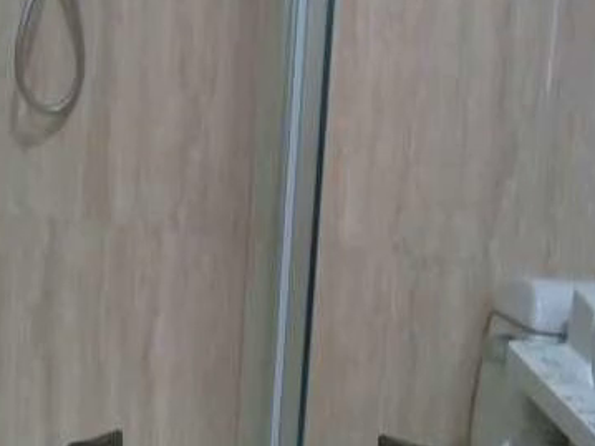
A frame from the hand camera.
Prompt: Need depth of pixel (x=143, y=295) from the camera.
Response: around 99.5 centimetres

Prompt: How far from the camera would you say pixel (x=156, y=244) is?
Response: around 99.6 centimetres

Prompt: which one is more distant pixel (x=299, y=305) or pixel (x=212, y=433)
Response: pixel (x=212, y=433)

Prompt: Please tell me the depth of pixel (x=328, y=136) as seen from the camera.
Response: around 102.9 centimetres

